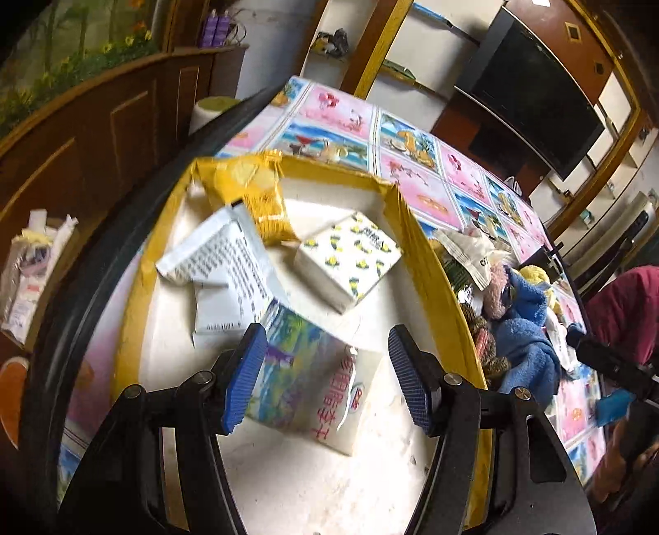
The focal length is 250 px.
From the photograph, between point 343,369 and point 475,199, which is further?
point 475,199

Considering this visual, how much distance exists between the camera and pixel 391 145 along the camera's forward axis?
394mm

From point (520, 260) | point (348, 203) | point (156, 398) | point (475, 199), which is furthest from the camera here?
point (475, 199)

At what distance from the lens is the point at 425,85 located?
3.746 feet

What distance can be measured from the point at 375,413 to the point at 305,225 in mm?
153

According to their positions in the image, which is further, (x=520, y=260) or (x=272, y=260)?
(x=520, y=260)

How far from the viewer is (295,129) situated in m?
0.33

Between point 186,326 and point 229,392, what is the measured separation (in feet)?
0.26

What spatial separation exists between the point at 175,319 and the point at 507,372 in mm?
219

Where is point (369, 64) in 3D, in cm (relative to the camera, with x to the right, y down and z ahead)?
(23.3, -111.1, 103.5)

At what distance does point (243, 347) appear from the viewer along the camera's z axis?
9.5 centimetres

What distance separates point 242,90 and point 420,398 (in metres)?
1.77

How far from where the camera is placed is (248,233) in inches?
5.88

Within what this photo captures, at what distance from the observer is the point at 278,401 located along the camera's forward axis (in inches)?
4.63

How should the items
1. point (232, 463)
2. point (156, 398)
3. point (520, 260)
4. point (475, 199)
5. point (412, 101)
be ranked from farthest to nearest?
point (412, 101) > point (475, 199) > point (520, 260) > point (232, 463) > point (156, 398)

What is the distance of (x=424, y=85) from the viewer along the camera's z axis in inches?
44.95

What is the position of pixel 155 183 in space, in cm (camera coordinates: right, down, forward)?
(-15.1, -7.6, 17.8)

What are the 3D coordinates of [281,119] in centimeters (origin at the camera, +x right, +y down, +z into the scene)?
(-6.7, -22.6, 33.1)

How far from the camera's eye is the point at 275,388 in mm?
121

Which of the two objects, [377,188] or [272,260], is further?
[377,188]

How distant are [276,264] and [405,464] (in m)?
0.16

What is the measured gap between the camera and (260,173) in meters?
0.16

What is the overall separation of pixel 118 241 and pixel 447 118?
1.72 metres
